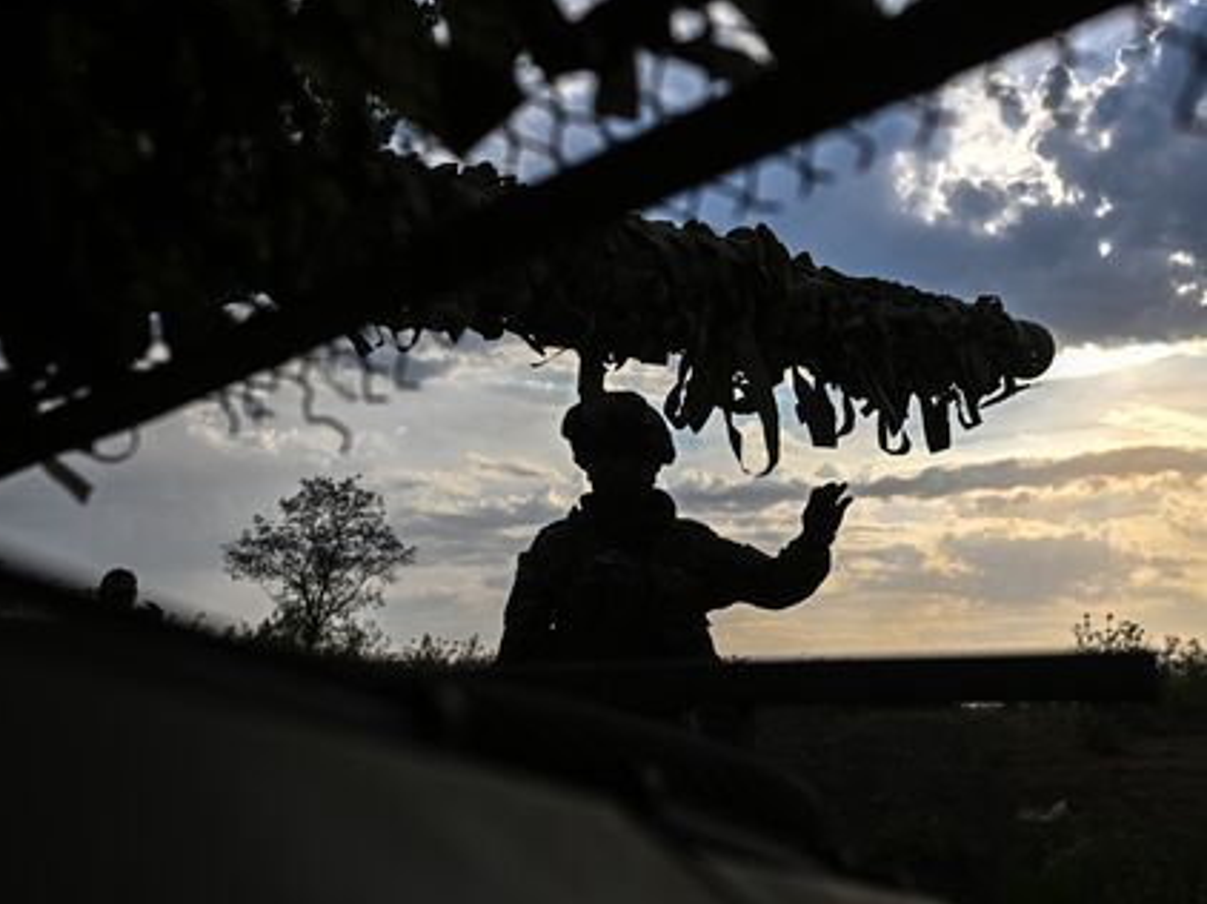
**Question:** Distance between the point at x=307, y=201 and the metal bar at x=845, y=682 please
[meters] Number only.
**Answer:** 1.46

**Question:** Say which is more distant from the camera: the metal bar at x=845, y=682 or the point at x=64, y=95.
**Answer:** metal bar at x=845, y=682

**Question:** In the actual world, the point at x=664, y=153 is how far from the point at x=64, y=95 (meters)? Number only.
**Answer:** 0.70

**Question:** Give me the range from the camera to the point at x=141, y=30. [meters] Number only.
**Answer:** 2.66

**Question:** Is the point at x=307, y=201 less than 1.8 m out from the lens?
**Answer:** no

